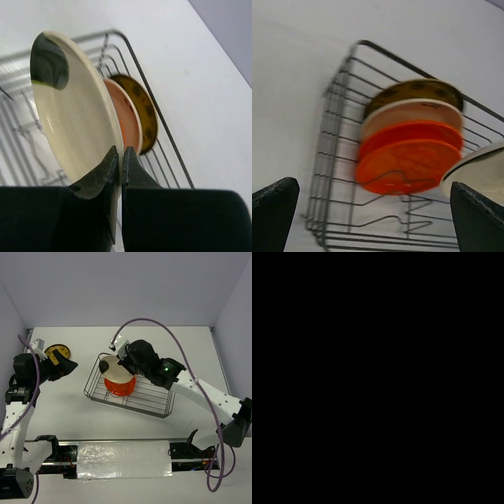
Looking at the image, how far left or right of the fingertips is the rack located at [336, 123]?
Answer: Left 6.6cm
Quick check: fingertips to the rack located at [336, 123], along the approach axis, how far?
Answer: Roughly 22.0cm
